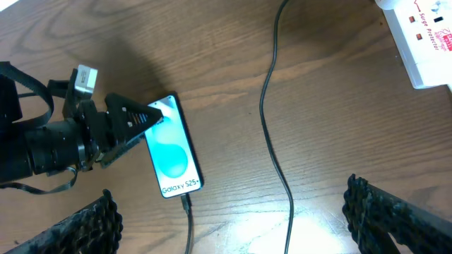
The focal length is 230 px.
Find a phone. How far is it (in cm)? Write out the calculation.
Location: (173, 158)
Edge pixels: (157, 101), (184, 193)
Apparent size = sqrt((184 - 157)**2 + (193 - 101)**2) = 96 px
Real size ~ 15.4 cm
Depth = focal length * real size / apparent size = 230 * 15.4 / 96 = 36.9 cm
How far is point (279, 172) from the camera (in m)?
0.325
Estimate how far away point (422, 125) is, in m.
0.279
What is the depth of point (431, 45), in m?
0.257
